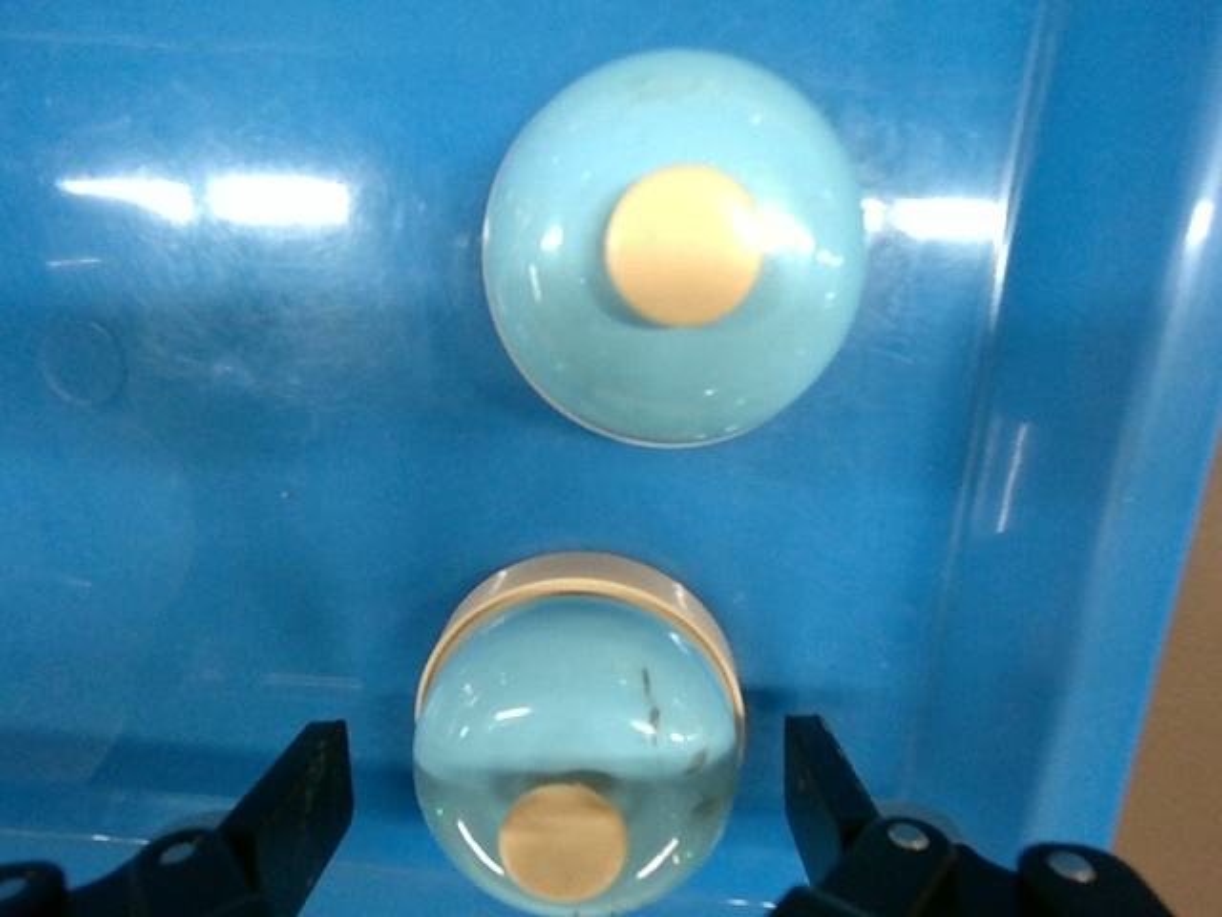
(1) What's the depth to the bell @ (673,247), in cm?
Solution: 9.2
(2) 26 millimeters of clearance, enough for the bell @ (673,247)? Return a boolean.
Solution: false
